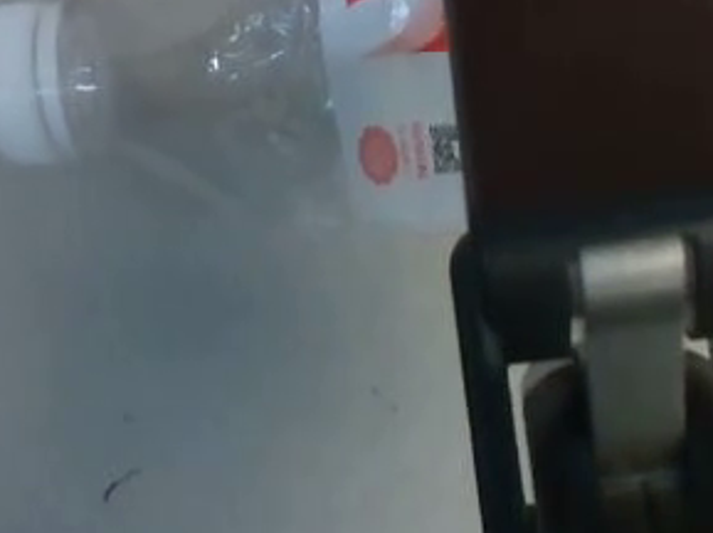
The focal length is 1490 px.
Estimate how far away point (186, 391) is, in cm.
38.9
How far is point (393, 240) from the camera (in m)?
0.36
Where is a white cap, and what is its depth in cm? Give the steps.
Location: (16, 72)
Edge pixels: (13, 3), (27, 163)
Apparent size = √((27 - 13)² + (163 - 3)²) = 161 px
Physical size ≈ 3.1 cm
Depth = focal length × physical size / apparent size = 1490 × 3.1 / 161 = 28.7 cm
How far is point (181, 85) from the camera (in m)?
0.28
